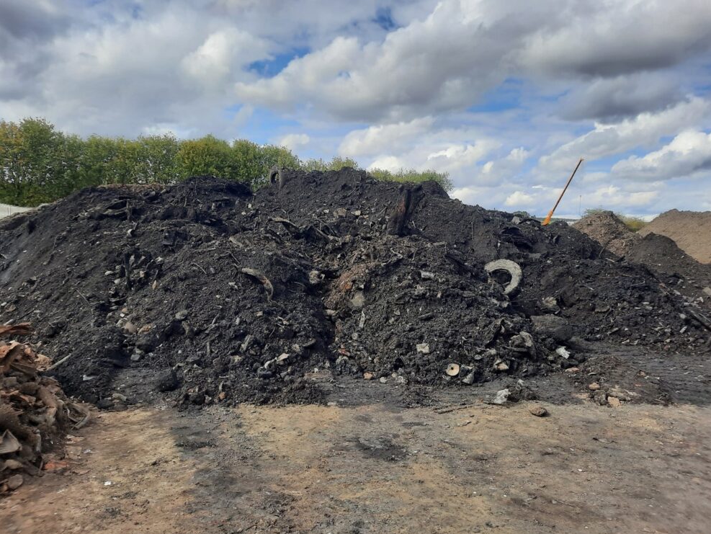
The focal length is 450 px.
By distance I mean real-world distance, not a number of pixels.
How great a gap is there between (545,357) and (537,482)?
4018mm

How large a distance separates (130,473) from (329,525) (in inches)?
86.7

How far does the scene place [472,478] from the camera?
172 inches

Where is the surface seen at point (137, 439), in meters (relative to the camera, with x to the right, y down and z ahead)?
(-2.58, 2.03, 5.29)

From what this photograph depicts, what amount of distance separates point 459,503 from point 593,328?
799 cm

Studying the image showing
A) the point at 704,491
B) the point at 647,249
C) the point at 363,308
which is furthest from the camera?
the point at 647,249

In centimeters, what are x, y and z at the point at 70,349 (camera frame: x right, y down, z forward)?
(-471, 137, 739)

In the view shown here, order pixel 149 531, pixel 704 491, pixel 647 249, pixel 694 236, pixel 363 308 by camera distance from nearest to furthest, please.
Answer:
pixel 149 531 < pixel 704 491 < pixel 363 308 < pixel 647 249 < pixel 694 236

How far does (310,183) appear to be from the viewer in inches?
657

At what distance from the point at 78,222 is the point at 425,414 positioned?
11671mm

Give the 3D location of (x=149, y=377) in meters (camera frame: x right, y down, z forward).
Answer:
(-3.20, 1.71, 6.96)

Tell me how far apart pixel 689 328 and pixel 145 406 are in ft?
35.2

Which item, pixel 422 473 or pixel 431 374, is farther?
pixel 431 374

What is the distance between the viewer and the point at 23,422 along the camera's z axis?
4.63 meters

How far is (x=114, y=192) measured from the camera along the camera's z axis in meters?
15.1

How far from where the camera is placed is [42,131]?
25.3 meters

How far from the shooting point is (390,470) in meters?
4.56

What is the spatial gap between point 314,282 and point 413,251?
2.39 metres

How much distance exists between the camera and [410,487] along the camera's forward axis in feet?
13.7

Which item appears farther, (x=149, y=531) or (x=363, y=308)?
(x=363, y=308)

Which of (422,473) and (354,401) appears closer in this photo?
(422,473)

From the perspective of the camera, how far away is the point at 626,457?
483 cm

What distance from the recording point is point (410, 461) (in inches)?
188
